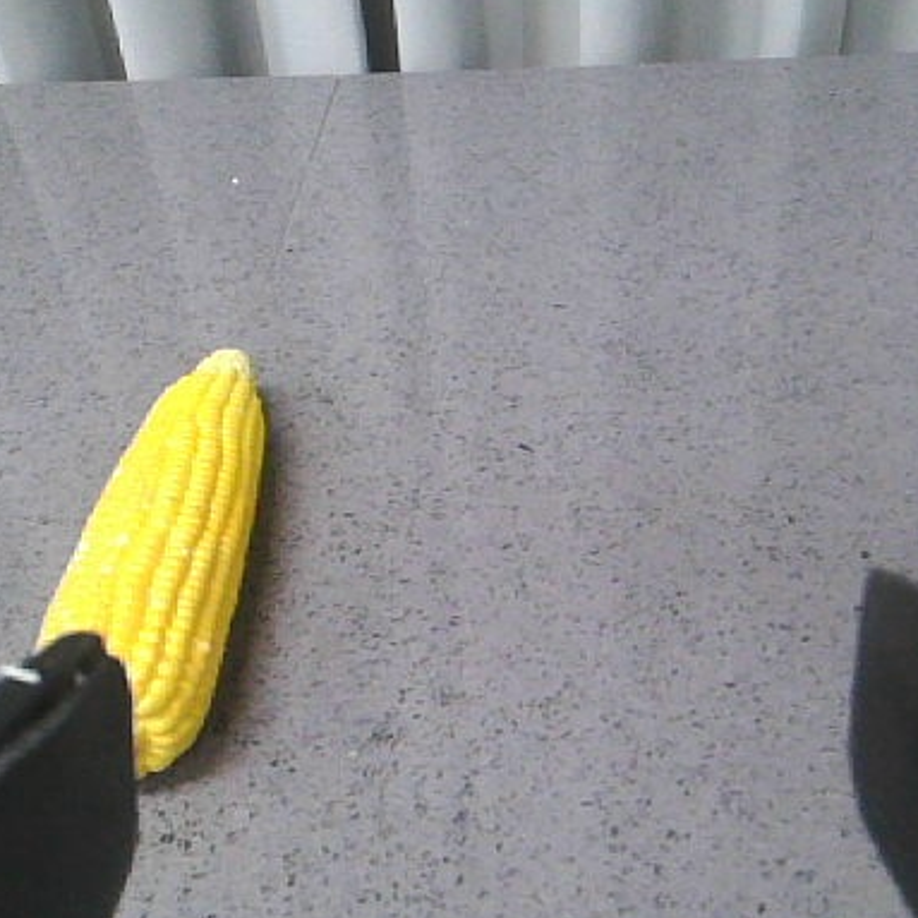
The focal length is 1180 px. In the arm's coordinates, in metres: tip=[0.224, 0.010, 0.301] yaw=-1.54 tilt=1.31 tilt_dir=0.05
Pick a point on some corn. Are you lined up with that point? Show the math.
Corn: pixel (156, 566)
Where the gripper would land if lowered vertically: below the image
Gap right in the image ≈ -0.110 m
Gap up in the image ≈ 0.170 m
Image right, in the arm's axes = (cos(yaw), sin(yaw)) = (cos(-1.54), sin(-1.54)) = (0.031, -1.000)
Image up, in the arm's axes = (-sin(yaw), cos(yaw)) = (1.000, 0.031)
Move = gap right · image right + gap up · image up = -0.110 · (0.031, -1.000) + 0.170 · (1.000, 0.031) = (0.167, 0.115) m
Target = tip + move = (0.224, 0.010) + (0.167, 0.115) = (0.391, 0.125) m
Length of the move = √(0.167² + 0.115²) = 0.203 m
Lined up (within 0.02 m)? 0.203 ≥ 0.02, so no
